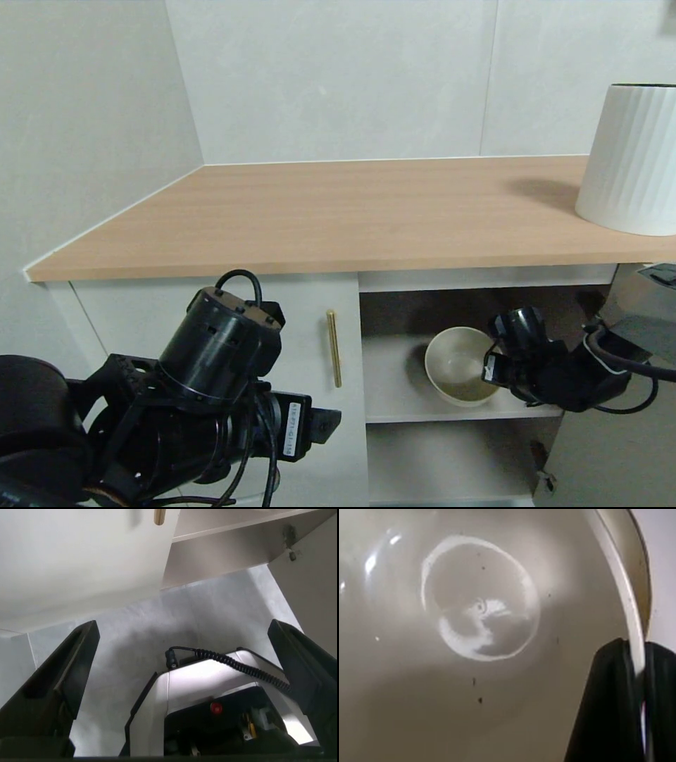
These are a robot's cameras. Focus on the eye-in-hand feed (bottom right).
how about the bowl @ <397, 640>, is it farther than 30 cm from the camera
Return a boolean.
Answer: False
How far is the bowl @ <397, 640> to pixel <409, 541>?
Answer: The distance is about 4.3 cm.
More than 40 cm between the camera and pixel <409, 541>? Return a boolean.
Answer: False
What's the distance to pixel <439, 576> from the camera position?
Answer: Approximately 20.7 cm.
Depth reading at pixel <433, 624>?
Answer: Close to 21.2 cm.
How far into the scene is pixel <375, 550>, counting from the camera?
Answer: The camera is 20.5 cm from pixel <375, 550>.
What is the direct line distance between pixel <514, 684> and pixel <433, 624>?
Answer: They're about 4.5 cm apart.
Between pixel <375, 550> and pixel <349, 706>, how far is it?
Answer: Approximately 6.6 cm.
